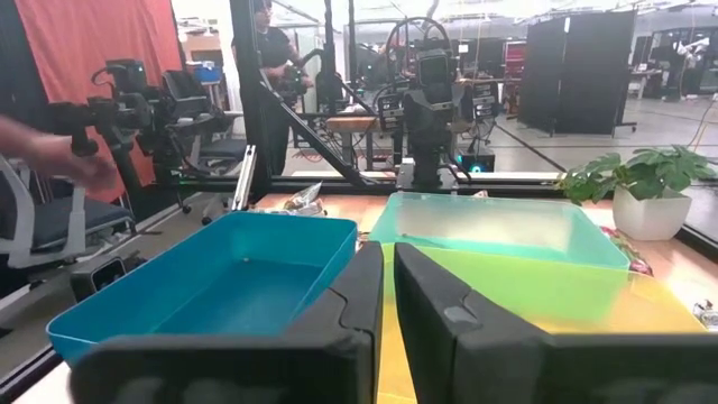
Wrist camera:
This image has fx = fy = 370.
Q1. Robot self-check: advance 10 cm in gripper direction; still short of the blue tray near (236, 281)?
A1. yep

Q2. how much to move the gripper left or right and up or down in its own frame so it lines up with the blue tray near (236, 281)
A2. left 16.3 cm / down 19.1 cm

